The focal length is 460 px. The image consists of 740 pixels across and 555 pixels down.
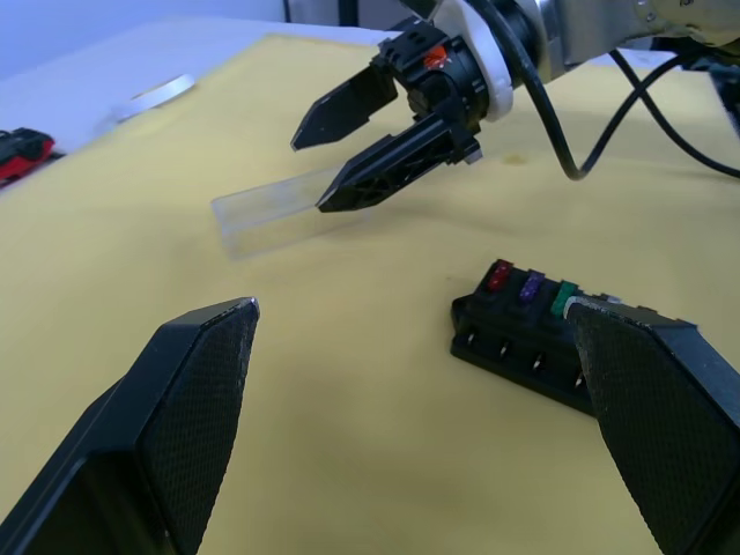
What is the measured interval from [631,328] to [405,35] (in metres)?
0.21

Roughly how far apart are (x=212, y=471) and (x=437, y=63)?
20.7 centimetres

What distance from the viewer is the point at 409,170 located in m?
0.23

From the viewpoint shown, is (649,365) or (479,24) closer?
(649,365)

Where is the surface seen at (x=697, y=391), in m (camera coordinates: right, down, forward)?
(0.045, 0.016, 0.062)

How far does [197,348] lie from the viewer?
0.07m

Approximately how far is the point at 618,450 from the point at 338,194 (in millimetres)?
179

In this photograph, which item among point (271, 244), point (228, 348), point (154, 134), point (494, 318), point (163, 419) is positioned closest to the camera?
point (163, 419)

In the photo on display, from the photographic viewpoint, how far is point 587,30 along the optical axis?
9.17 inches

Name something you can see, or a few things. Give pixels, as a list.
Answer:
- cover (272, 208)

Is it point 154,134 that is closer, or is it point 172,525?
point 172,525

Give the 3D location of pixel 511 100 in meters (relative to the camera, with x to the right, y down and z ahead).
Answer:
(0.072, -0.090, 0.230)

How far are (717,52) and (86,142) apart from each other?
0.50 meters

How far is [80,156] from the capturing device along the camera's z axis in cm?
38.7

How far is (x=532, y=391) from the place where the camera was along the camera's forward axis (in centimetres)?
19.9

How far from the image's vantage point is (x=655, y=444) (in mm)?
71

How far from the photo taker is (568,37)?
0.24m

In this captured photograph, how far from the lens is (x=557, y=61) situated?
246 millimetres
